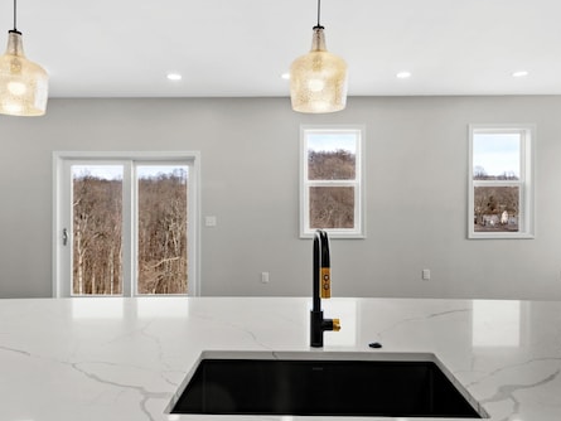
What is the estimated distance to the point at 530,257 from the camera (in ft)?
15.3

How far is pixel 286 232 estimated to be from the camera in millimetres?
4836

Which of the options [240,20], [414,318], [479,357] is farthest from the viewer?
[240,20]

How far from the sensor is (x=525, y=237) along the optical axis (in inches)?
184

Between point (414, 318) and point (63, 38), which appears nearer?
point (414, 318)

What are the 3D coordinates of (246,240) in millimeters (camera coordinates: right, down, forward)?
(-391, 345, 4860)

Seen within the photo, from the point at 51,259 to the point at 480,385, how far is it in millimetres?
5097

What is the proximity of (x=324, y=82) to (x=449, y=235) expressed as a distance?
376 centimetres

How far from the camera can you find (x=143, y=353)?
1.08 m

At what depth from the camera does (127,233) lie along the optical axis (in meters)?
4.97

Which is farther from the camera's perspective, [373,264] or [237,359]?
[373,264]

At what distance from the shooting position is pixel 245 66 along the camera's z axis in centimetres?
387

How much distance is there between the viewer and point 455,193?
15.5ft

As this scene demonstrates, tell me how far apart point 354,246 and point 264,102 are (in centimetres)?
195

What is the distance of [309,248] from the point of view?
477cm

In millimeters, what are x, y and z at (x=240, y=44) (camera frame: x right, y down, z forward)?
(-320, -1325, 3385)

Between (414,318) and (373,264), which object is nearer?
(414,318)

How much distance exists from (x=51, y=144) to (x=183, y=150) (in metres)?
1.52

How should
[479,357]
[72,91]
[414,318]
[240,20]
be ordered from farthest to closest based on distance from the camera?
[72,91], [240,20], [414,318], [479,357]

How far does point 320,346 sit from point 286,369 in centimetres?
11

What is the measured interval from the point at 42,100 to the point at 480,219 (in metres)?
4.58

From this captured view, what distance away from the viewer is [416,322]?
4.56 ft

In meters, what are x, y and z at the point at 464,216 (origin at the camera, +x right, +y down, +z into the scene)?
(2.11, 0.07, 4.73)
